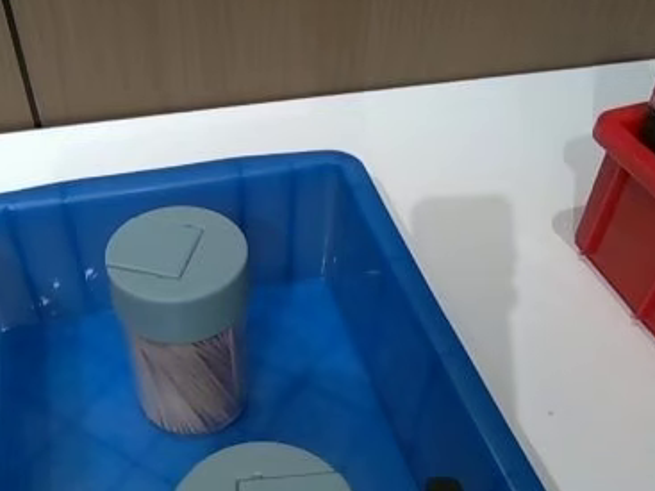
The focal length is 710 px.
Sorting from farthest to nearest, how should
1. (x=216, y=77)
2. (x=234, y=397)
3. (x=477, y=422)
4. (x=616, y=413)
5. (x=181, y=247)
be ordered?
1. (x=216, y=77)
2. (x=616, y=413)
3. (x=234, y=397)
4. (x=181, y=247)
5. (x=477, y=422)

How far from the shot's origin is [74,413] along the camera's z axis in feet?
0.881

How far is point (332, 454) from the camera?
0.876 feet

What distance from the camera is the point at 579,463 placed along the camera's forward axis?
0.282 meters

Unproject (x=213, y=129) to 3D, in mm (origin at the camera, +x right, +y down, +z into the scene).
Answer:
(-72, -73, 442)

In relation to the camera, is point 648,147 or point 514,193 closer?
point 648,147

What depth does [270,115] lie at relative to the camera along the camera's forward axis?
459 mm

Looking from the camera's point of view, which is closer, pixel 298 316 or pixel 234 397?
pixel 234 397

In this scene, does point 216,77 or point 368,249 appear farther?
point 216,77

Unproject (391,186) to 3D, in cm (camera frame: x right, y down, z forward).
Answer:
(3.6, -3.3, 41.1)

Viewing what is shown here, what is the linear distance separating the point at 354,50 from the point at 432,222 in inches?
5.54

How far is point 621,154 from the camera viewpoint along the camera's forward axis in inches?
12.93

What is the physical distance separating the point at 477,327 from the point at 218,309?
15.4cm

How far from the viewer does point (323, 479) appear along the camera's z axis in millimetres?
169

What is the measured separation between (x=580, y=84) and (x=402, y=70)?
13.0 centimetres

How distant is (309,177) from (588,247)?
0.159 metres

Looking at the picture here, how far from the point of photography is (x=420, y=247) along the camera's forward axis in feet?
1.230

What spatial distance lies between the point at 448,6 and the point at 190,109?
0.178m

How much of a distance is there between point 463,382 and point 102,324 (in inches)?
6.48

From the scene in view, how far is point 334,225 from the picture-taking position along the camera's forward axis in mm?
315

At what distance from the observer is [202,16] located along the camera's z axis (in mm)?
417

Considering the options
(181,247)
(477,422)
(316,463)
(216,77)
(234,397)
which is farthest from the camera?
(216,77)

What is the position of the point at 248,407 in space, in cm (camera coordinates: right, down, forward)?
(-3.2, 6.5, 27.9)
